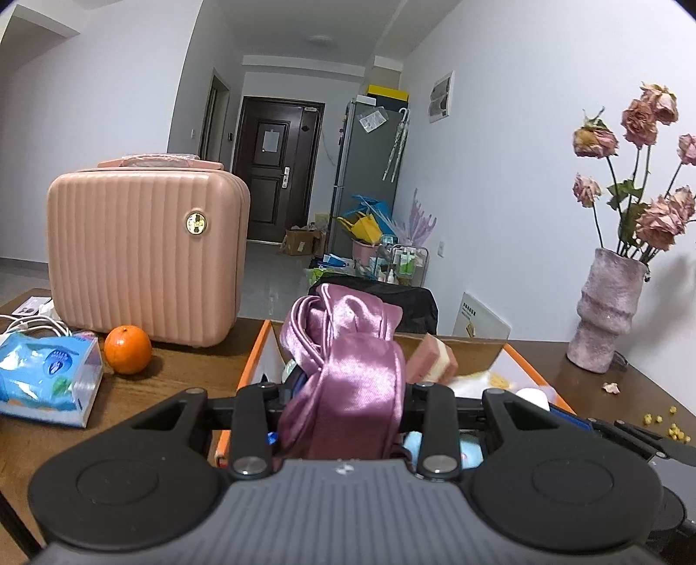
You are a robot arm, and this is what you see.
### What's the camera depth reading for the shiny mauve satin cloth @ column 348, row 347? Use meters. A rough figure will do.
0.1 m

### What's the camera depth reading for the surface at column 231, row 63? Use meters. A rough figure will do.
3.0 m

### What's the camera depth reading for the surface at column 111, row 137? Use meters. A rough figure will do.
1.9 m

### What's the camera depth reading for the surface at column 304, row 71? Use meters. A rough figure will do.
3.7 m

### What's the camera depth reading for the surface at column 235, row 76? Use meters. A rough figure will do.
3.3 m

